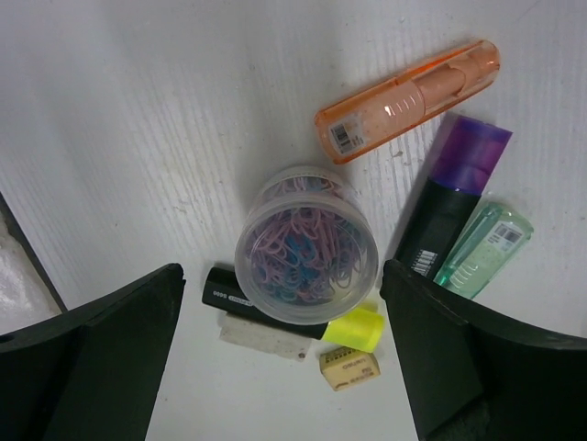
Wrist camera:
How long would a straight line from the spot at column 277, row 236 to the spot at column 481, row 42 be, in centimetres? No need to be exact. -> 12
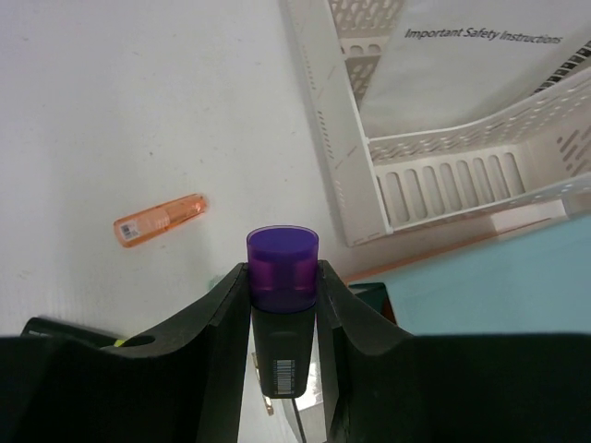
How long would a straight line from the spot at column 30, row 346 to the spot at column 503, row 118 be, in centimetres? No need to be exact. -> 38
